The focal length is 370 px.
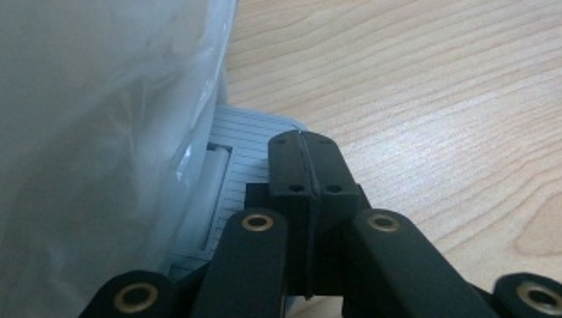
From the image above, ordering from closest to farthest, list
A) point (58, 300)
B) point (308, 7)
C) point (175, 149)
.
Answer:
point (58, 300) → point (175, 149) → point (308, 7)

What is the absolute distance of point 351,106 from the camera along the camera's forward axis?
15.0 cm

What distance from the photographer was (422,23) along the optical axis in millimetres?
176

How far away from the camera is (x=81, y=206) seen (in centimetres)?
11.0

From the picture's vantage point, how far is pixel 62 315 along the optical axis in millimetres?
93

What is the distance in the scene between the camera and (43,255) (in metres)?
0.102

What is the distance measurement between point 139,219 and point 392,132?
95mm

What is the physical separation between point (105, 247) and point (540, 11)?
0.207m

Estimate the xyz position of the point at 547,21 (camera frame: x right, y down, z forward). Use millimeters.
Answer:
(120, -62, 170)

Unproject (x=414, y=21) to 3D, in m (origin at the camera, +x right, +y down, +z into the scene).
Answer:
(0.063, -0.065, 0.177)

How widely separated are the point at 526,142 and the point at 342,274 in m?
0.098

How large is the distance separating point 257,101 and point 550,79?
0.118m

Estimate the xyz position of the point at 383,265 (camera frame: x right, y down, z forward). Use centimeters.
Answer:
(1.7, 1.8, 6.2)

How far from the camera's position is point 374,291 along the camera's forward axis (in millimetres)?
64

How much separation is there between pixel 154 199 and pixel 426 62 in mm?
125

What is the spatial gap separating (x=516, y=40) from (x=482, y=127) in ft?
0.180

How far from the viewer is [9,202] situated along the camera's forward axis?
0.105m

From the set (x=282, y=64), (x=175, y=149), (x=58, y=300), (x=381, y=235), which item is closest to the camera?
(x=381, y=235)

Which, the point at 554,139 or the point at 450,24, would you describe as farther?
the point at 450,24

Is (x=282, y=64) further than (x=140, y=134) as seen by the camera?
Yes

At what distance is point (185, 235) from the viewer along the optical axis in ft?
0.327

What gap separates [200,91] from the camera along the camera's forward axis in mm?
134
